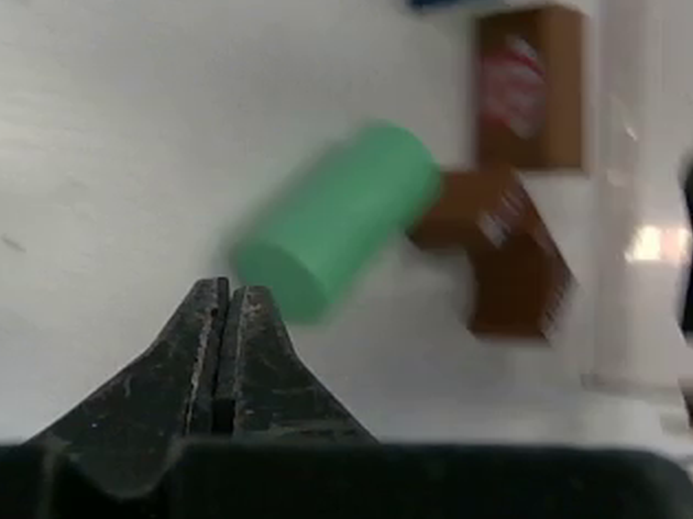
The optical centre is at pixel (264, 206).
I need the 3D location of the green cylinder in the camera's coordinate frame (x forward, y right, z up). What is it in centimeters?
(26.4, 2.9, 0.3)
